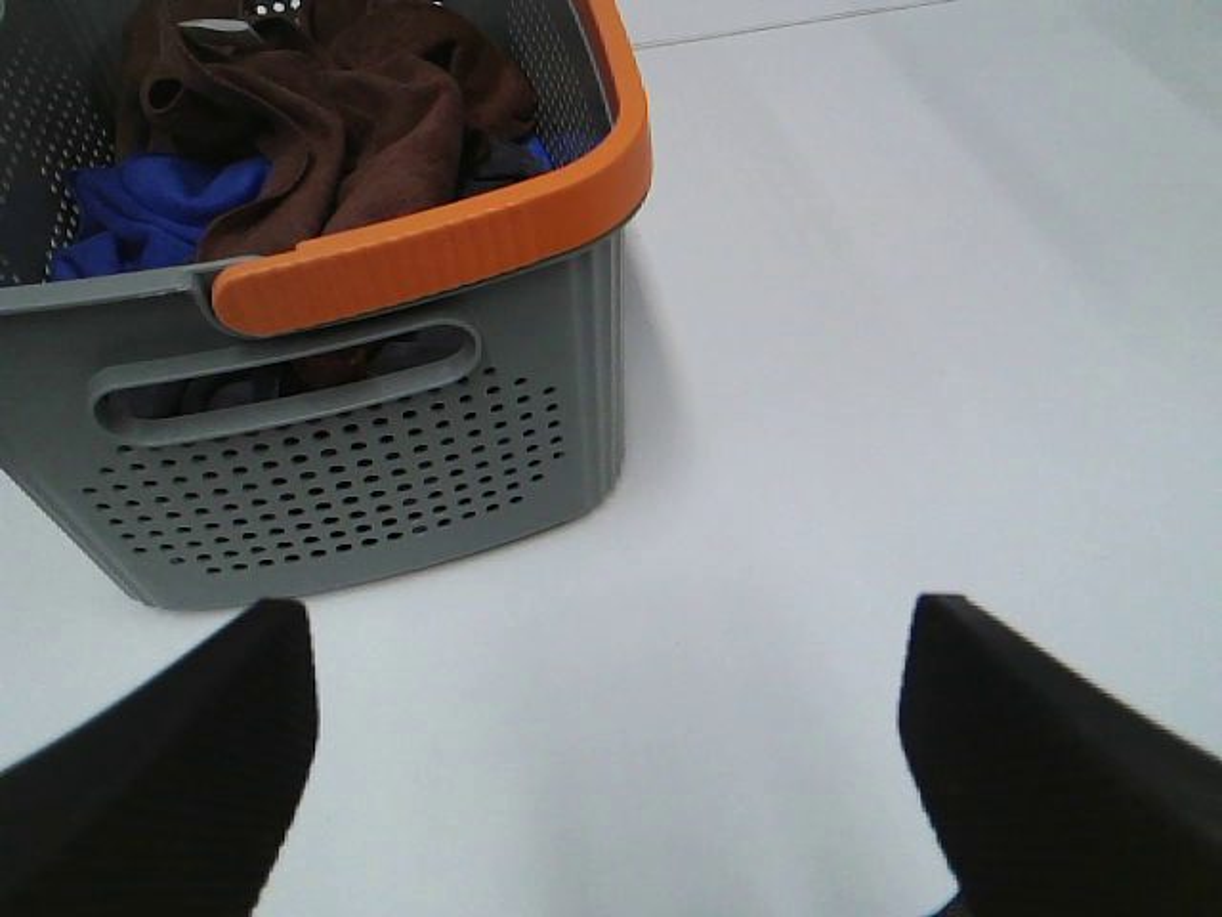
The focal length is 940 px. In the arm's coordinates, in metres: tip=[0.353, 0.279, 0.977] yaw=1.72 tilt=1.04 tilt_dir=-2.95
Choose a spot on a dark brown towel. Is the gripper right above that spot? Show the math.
Dark brown towel: pixel (358, 100)
Where the gripper would land: below the image
Offset right in the image ≈ -0.134 m
Offset up in the image ≈ 0.377 m
Image right, in the arm's axes = (cos(yaw), sin(yaw)) = (cos(1.72), sin(1.72)) = (-0.149, 0.989)
Image up, in the arm's axes = (-sin(yaw), cos(yaw)) = (-0.989, -0.149)
Move = offset right × image right + offset up × image up = -0.134 × (-0.149, 0.989) + 0.377 × (-0.989, -0.149) = (-0.353, -0.189) m
New position = tip + move = (0.353, 0.279) + (-0.353, -0.189) = (0.000, 0.090) m
Distance to move = √((-0.353)² + (-0.189)²) = 0.400 m
Lined up (within 0.02 m)? 0.400 ≥ 0.02, so no
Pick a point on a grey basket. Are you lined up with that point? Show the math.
Grey basket: pixel (482, 447)
Where the gripper would land: below the image
Offset right in the image ≈ -0.055 m
Offset up in the image ≈ 0.164 m
Image right, in the arm's axes = (cos(yaw), sin(yaw)) = (cos(1.72), sin(1.72)) = (-0.149, 0.989)
Image up, in the arm's axes = (-sin(yaw), cos(yaw)) = (-0.989, -0.149)
Move = offset right × image right + offset up × image up = -0.055 × (-0.149, 0.989) + 0.164 × (-0.989, -0.149) = (-0.154, -0.079) m
New position = tip + move = (0.353, 0.279) + (-0.154, -0.079) = (0.199, 0.200) m
Distance to move = √((-0.154)² + (-0.079)²) = 0.173 m
Lined up (within 0.02 m)? 0.173 ≥ 0.02, so no
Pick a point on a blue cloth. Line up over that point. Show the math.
Blue cloth: pixel (149, 205)
Where the gripper would land: below the image
Offset right in the image ≈ -0.224 m
Offset up in the image ≈ 0.309 m
Image right, in the arm's axes = (cos(yaw), sin(yaw)) = (cos(1.72), sin(1.72)) = (-0.149, 0.989)
Image up, in the arm's axes = (-sin(yaw), cos(yaw)) = (-0.989, -0.149)
Move = offset right × image right + offset up × image up = -0.224 × (-0.149, 0.989) + 0.309 × (-0.989, -0.149) = (-0.272, -0.268) m
New position = tip + move = (0.353, 0.279) + (-0.272, -0.268) = (0.081, 0.011) m
Distance to move = √((-0.272)² + (-0.268)²) = 0.382 m
Lined up already (within 0.02 m)? 0.382 ≥ 0.02, so no
